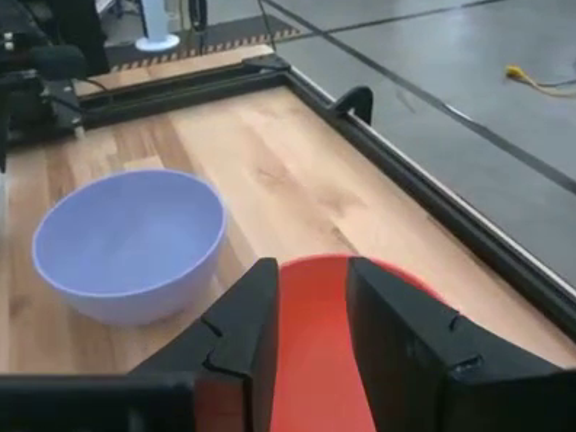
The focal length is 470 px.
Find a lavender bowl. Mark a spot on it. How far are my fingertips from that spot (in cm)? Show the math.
Where the fingertips would meet: at (312, 273), depth ≈ 10.9 cm
Lavender bowl: at (130, 234), depth ≈ 43.6 cm
Ahead = object depth - fingertip depth = 43.6 - 10.9 = 32.7 cm
Right of the fingertips ≈ -13.6 cm
Down from the fingertips ≈ 2.0 cm
Straight-line distance = sqrt(ahead^2 + right^2 + down^2) = sqrt(32.7^2 + (-13.6)^2 + 2.0^2) = 35.5 cm
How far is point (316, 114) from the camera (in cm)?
65.4
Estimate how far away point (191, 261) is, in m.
0.41
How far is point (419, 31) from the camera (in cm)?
322.9
